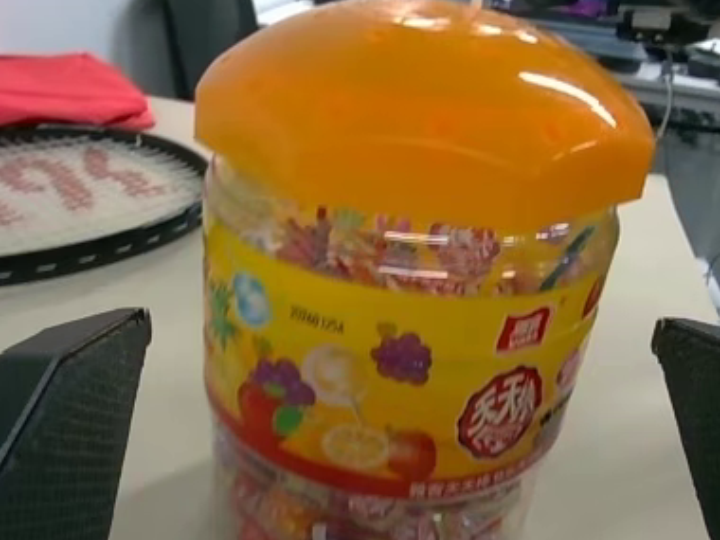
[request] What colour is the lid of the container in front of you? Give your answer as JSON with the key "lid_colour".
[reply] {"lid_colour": "orange"}
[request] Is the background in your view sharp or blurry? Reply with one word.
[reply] Blurry
[request] What depth would a depth sensor at the camera report for the surface at (451, 48)? Measure in centimetres.
[reply] 18.5cm
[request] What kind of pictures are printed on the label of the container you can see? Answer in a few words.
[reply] Colourful fruit, such as grapes
